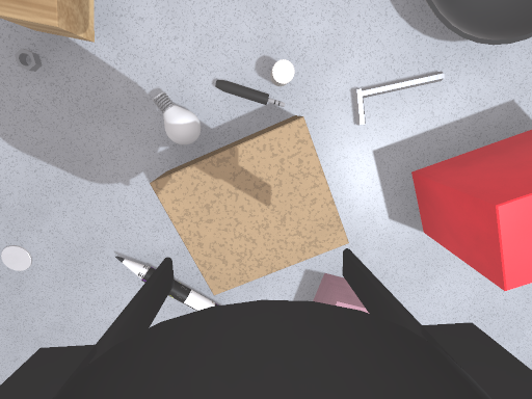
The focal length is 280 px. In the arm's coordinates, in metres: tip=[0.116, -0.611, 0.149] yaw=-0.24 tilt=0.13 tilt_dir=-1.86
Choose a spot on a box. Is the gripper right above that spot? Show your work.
Box: pixel (253, 206)
Going straight down, the gripper lands at: (257, 215)
Offset right in the image ~ -0.003 m
Offset up in the image ~ 0.008 m
Image right, in the arm's axes = (cos(yaw), sin(yaw)) = (cos(-0.24), sin(-0.24)) = (0.971, -0.238)
Image up, in the arm's axes = (-sin(yaw), cos(yaw)) = (0.238, 0.971)
Move = offset right * image right + offset up * image up = -0.003 * (0.971, -0.238) + 0.008 * (0.238, 0.971) = (-0.001, 0.008) m
New position = tip + move = (0.116, -0.611) + (-0.001, 0.008) = (0.115, -0.603) m
Length of the move = sqrt((-0.001)**2 + 0.008**2) = 0.008 m
Lined up (within 0.02 m)? 0.008 < 0.02, so yes
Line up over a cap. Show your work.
Cap: pixel (282, 73)
Going straight down, the gripper lands at: (257, 215)
Offset right in the image ~ 0.022 m
Offset up in the image ~ 0.099 m
Image right, in the arm's axes = (cos(yaw), sin(yaw)) = (cos(-0.24), sin(-0.24)) = (0.971, -0.238)
Image up, in the arm's axes = (-sin(yaw), cos(yaw)) = (0.238, 0.971)
Move = offset right * image right + offset up * image up = 0.022 * (0.971, -0.238) + 0.099 * (0.238, 0.971) = (0.045, 0.091) m
New position = tip + move = (0.116, -0.611) + (0.045, 0.091) = (0.161, -0.520) m
Length of the move = sqrt(0.045**2 + 0.091**2) = 0.102 m
Lined up before moving (within 0.02 m)? 0.102 >= 0.02, so no
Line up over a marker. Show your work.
Marker: pixel (178, 290)
Going straight down, the gripper lands at: (257, 215)
Offset right in the image ~ -0.077 m
Offset up in the image ~ -0.083 m
Image right, in the arm's axes = (cos(yaw), sin(yaw)) = (cos(-0.24), sin(-0.24)) = (0.971, -0.238)
Image up, in the arm's axes = (-sin(yaw), cos(yaw)) = (0.238, 0.971)
Move = offset right * image right + offset up * image up = -0.077 * (0.971, -0.238) + (-0.083) * (0.238, 0.971) = (-0.095, -0.062) m
New position = tip + move = (0.116, -0.611) + (-0.095, -0.062) = (0.021, -0.673) m
Length of the move = sqrt((-0.095)**2 + (-0.062)**2) = 0.113 m
Lined up before moving (within 0.02 m)? 0.113 >= 0.02, so no
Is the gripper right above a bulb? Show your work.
Bulb: pixel (178, 121)
Going straight down, the gripper lands at: (257, 215)
Offset right in the image ~ -0.054 m
Offset up in the image ~ 0.069 m
Image right, in the arm's axes = (cos(yaw), sin(yaw)) = (cos(-0.24), sin(-0.24)) = (0.971, -0.238)
Image up, in the arm's axes = (-sin(yaw), cos(yaw)) = (0.238, 0.971)
Move = offset right * image right + offset up * image up = -0.054 * (0.971, -0.238) + 0.069 * (0.238, 0.971) = (-0.036, 0.080) m
New position = tip + move = (0.116, -0.611) + (-0.036, 0.080) = (0.080, -0.531) m
Length of the move = sqrt((-0.036)**2 + 0.080**2) = 0.088 m
Lined up (within 0.02 m)? 0.088 >= 0.02, so no
